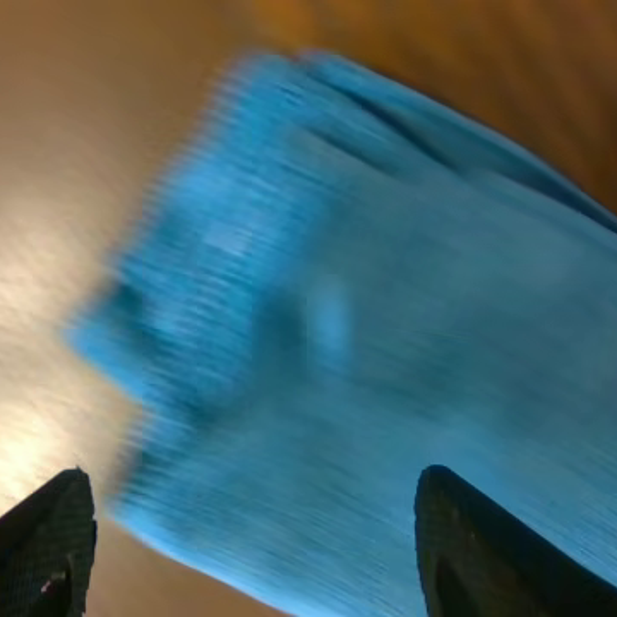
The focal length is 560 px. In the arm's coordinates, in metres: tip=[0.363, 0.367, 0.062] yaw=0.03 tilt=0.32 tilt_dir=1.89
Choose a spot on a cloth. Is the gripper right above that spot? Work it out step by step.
Cloth: pixel (383, 311)
Spot straight below the gripper: (269, 397)
Gap right in the image ~ 0.032 m
Gap up in the image ~ 0.027 m
Image right, in the arm's axes = (cos(yaw), sin(yaw)) = (cos(0.03), sin(0.03)) = (1.000, 0.030)
Image up, in the arm's axes = (-sin(yaw), cos(yaw)) = (-0.030, 1.000)
Move = gap right * image right + gap up * image up = 0.032 * (1.000, 0.030) + 0.027 * (-0.030, 1.000) = (0.031, 0.028) m
Target = tip + move = (0.363, 0.367) + (0.031, 0.028) = (0.394, 0.395) m
Distance to move = sqrt(0.031**2 + 0.028**2) = 0.042 m
Lined up (within 0.02 m)? 0.042 >= 0.02, so no
